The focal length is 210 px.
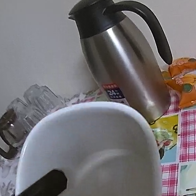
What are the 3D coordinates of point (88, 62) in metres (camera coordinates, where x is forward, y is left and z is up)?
(0.395, 0.019, 0.068)

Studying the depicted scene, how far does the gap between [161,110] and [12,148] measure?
0.473 m

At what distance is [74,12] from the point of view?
34.5cm

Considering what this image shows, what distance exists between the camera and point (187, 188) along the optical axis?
0.892 feet

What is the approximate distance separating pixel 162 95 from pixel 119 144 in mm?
280

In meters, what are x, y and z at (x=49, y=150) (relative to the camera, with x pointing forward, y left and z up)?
(0.163, 0.040, -0.040)

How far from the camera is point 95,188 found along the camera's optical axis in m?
0.168

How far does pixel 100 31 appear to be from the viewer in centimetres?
35.0

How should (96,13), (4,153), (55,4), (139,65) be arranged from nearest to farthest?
1. (96,13)
2. (139,65)
3. (55,4)
4. (4,153)

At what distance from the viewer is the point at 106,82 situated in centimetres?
39.4

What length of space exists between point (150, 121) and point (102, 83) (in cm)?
12.8

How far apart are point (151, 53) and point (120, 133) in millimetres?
271

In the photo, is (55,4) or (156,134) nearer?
(156,134)

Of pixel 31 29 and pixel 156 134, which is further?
pixel 31 29

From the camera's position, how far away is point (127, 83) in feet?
1.247

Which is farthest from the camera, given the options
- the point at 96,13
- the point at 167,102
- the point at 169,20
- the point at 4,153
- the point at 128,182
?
the point at 4,153

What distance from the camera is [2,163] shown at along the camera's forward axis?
657 mm

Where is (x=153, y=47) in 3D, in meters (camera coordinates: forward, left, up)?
(0.532, -0.137, 0.139)

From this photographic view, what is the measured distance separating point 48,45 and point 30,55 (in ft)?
0.256

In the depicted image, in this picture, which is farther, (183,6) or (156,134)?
(183,6)

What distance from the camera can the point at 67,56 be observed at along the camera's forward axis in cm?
63.5

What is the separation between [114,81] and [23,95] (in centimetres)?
52.1

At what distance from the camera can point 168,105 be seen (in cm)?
43.3
